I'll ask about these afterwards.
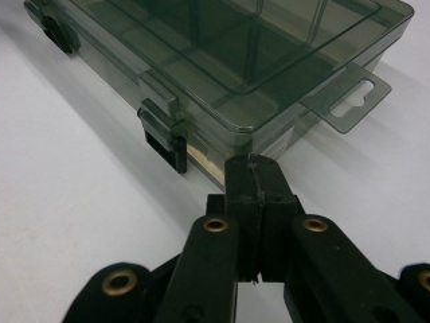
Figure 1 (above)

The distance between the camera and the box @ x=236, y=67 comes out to 18.0 cm.
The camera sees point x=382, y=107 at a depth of 17.1 cm.
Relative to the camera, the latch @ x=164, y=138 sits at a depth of 12.1 cm.
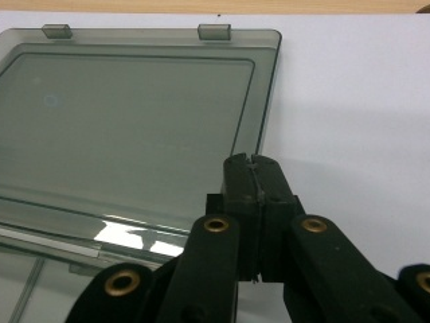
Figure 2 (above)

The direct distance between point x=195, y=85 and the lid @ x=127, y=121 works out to 4.5 cm.
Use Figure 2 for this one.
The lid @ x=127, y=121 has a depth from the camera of 16.8 cm.
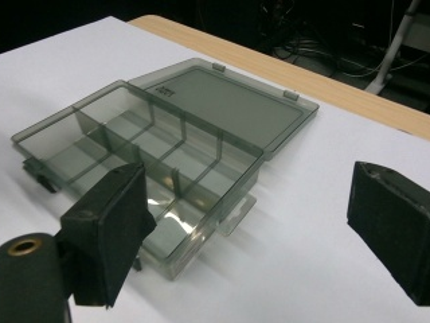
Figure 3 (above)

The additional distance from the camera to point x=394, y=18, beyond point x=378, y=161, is 114.1 cm.
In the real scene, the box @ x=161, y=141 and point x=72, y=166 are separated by 9.4 cm, point to point.
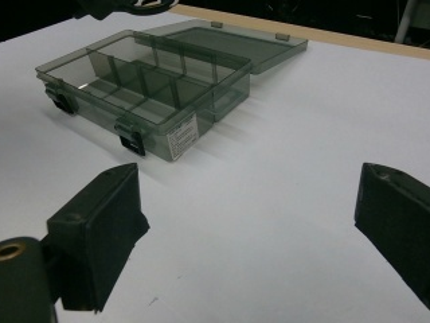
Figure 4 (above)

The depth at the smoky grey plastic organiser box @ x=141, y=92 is 33.1 cm.
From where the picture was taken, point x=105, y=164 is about 25.9 cm away.
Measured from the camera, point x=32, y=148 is 28.5 cm away.
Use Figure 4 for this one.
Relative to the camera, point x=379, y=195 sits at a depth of 8.1 cm.
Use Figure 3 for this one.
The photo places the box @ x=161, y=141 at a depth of 32.7 cm.
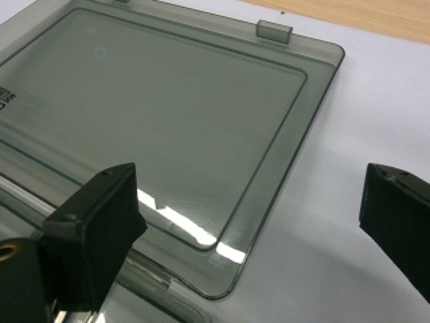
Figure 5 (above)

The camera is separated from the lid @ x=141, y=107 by 16.5 cm.
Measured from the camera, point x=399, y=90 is 14.2 cm away.
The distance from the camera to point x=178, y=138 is 15.2 cm.
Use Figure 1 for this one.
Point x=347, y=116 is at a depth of 12.0 cm.
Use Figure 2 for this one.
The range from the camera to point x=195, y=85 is 17.1 cm.
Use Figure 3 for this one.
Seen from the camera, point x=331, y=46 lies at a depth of 175.4 cm.
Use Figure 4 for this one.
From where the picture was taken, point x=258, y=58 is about 37.5 cm away.
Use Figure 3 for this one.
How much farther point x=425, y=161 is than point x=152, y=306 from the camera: 9.4 cm.
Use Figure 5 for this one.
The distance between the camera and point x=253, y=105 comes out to 15.4 cm.
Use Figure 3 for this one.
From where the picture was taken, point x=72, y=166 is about 30.1 cm away.
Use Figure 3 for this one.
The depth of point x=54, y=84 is 40.4 cm.
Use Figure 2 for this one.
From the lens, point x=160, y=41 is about 19.3 cm away.
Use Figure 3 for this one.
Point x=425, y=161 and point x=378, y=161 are 5.1 cm apart.
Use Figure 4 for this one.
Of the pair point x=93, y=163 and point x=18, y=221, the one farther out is point x=93, y=163.
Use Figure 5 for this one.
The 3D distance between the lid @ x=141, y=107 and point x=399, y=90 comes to 13.5 cm.
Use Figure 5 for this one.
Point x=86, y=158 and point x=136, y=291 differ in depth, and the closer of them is point x=136, y=291.
